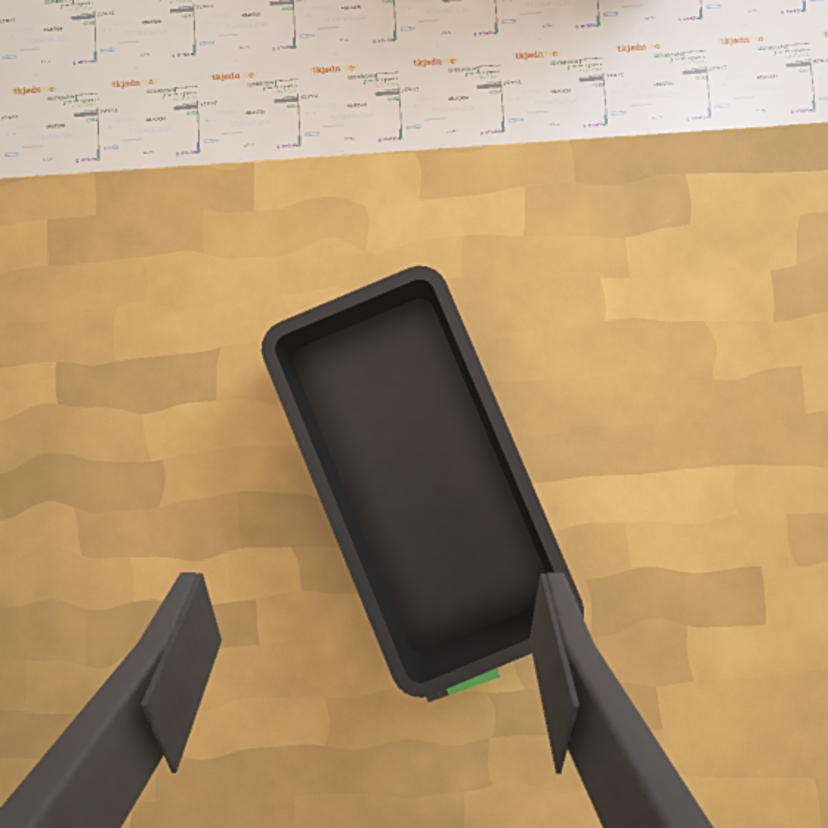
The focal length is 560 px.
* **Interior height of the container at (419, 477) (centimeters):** 4.6
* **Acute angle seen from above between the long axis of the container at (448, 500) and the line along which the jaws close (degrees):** 67
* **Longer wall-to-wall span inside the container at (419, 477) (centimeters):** 22.1
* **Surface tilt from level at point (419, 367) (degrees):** 0
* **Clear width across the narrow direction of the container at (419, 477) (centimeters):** 10.3
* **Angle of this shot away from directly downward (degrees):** 3
